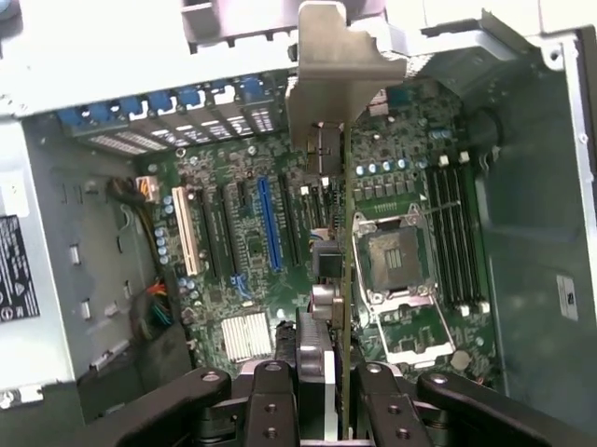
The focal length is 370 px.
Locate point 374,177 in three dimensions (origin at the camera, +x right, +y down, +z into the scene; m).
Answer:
(0.076, -0.050, 0.362)

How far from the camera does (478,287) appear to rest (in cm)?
36.5

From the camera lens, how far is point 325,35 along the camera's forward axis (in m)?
0.086

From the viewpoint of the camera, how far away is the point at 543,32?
0.210 meters

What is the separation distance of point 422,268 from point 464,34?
21.5cm

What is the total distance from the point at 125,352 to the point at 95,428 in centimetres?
22.3

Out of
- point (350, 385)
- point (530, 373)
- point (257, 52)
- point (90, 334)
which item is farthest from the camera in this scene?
point (530, 373)

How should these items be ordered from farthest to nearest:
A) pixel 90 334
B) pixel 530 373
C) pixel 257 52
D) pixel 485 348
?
pixel 485 348 > pixel 530 373 > pixel 90 334 > pixel 257 52

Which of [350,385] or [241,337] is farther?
[241,337]

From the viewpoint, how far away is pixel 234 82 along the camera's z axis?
0.813 ft

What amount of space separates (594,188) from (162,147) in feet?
1.093

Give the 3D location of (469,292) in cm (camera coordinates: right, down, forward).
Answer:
(17.2, 6.5, 36.5)

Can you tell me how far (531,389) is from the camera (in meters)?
0.322

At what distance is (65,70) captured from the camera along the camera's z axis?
8.32 inches

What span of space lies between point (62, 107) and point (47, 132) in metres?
0.034

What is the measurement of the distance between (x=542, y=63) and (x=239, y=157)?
25.1 cm

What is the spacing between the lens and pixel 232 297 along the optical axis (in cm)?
36.9

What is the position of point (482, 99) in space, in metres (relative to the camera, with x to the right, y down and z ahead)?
(0.159, -0.111, 0.312)

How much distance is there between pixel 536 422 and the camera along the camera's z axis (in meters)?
0.080

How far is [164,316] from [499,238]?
317mm

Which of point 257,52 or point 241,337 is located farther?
point 241,337

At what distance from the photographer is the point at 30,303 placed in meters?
0.223

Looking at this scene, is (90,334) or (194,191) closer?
(90,334)
